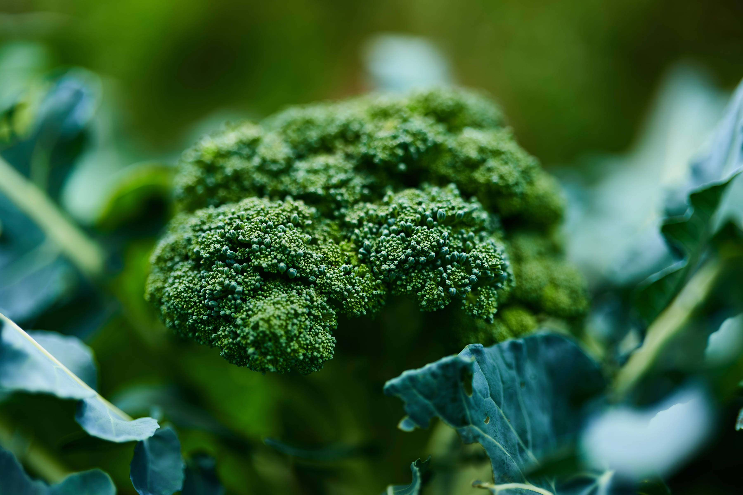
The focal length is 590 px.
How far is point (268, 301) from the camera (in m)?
0.145
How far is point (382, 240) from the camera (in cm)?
15.5
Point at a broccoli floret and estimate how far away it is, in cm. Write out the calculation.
Pixel: (357, 225)
Edges: (152, 255), (559, 202)
Span in the image = √((559 - 152)² + (255 - 202)²) = 410 px
Actual span ≈ 11.5 cm
Distance = focal length · actual span / span in the image = 590 · 11.5 / 410 = 16.5 cm
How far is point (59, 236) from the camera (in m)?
0.214
